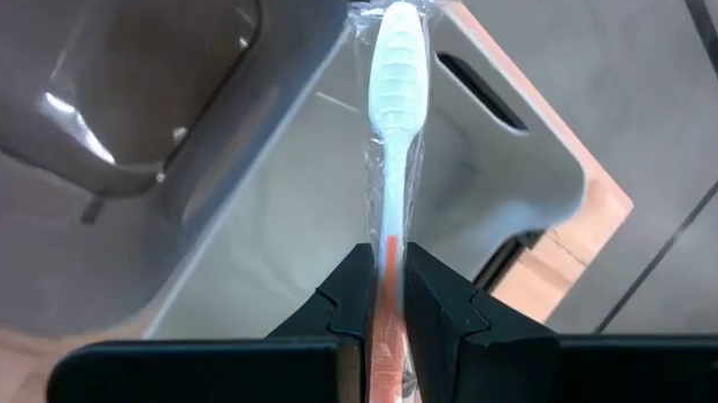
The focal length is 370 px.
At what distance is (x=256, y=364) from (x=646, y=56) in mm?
1725

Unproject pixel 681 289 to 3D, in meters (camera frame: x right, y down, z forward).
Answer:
(1.739, 0.477, 1.996)

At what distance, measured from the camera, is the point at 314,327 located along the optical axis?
0.200ft

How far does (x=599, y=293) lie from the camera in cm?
173.8

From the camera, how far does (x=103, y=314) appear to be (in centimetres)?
19.3

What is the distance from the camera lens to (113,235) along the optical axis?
181 mm

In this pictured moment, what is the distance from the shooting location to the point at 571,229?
31.3cm

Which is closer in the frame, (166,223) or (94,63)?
(94,63)

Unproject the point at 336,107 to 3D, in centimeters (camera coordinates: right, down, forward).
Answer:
(-1.2, -4.9, 19.2)

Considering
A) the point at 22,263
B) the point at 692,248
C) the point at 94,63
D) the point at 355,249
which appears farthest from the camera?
the point at 692,248

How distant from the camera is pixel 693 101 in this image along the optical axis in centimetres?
148.7

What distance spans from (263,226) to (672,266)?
236.9 centimetres

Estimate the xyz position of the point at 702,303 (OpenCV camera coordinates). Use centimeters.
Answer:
(198.7, 59.2, 214.6)

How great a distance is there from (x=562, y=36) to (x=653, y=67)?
19.19 inches

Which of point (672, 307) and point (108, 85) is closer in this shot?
point (108, 85)

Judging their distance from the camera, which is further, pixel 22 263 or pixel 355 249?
pixel 22 263

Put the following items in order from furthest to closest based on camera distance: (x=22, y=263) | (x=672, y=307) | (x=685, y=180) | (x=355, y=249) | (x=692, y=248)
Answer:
1. (x=672, y=307)
2. (x=692, y=248)
3. (x=685, y=180)
4. (x=22, y=263)
5. (x=355, y=249)

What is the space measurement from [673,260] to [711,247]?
11.56 inches

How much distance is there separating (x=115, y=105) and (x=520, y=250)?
0.26m

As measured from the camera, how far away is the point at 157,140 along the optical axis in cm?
17.1

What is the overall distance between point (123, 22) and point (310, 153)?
9.7 cm

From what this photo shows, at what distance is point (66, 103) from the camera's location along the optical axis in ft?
0.51

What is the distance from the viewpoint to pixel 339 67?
18.7 centimetres
